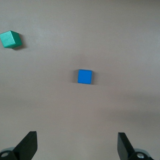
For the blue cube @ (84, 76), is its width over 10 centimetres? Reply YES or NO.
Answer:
NO
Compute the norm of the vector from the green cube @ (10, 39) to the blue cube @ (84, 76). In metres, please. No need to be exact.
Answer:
0.30 metres
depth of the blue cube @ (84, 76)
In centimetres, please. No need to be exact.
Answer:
51 centimetres
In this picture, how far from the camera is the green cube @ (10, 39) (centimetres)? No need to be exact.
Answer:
49 centimetres
